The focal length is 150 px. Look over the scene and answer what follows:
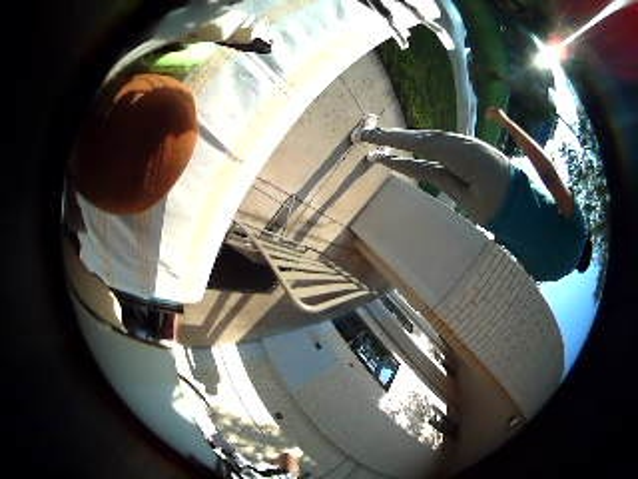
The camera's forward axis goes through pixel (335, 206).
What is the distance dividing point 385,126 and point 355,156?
410 millimetres

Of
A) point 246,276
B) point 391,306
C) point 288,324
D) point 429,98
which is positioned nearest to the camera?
point 246,276

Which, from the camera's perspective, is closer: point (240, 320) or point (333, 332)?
point (240, 320)

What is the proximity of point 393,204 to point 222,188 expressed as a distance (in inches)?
60.53

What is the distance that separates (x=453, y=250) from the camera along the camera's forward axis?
3.329 ft

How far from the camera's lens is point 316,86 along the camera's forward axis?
10.8cm

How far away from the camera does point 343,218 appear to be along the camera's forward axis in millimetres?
1526

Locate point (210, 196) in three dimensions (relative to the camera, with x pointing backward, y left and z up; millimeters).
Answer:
(-110, 111, 21)

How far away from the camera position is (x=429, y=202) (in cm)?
126.0

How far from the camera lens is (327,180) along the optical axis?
1129 mm

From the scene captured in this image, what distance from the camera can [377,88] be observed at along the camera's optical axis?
0.86 meters

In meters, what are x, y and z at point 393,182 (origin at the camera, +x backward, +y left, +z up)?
(-1.521, -0.661, 0.401)

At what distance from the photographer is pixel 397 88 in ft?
3.06

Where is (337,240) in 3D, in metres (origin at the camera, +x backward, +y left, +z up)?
(-1.704, -0.059, -0.240)

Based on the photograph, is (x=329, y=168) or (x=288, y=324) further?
(x=288, y=324)

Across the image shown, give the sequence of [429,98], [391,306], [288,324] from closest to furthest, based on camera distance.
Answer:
[429,98] < [288,324] < [391,306]

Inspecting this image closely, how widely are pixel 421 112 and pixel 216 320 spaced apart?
3269mm

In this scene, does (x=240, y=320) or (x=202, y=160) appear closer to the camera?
(x=202, y=160)

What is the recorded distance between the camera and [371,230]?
152.6 centimetres

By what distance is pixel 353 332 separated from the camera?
4.42 m

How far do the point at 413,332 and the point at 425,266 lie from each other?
21.012ft

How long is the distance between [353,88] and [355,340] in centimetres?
599.6

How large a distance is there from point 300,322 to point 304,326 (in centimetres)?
50.1
